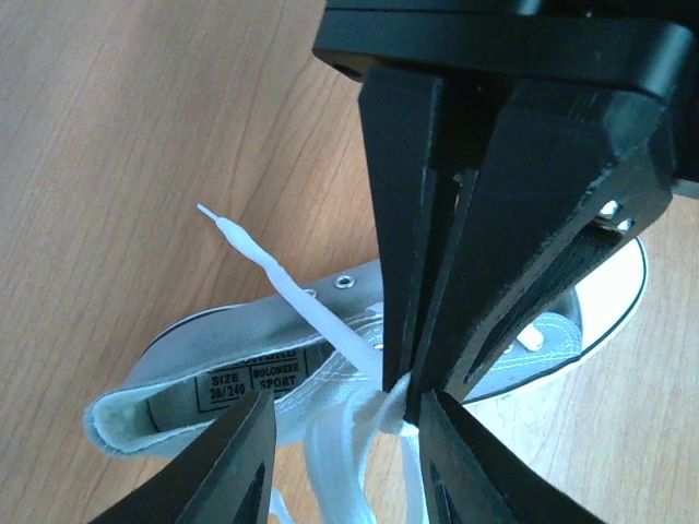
### I want to know the distance between the gripper fingertips and the sneaker @ (226, 352).
(a) 5 cm (b) 8 cm (c) 11 cm (d) 4 cm
b

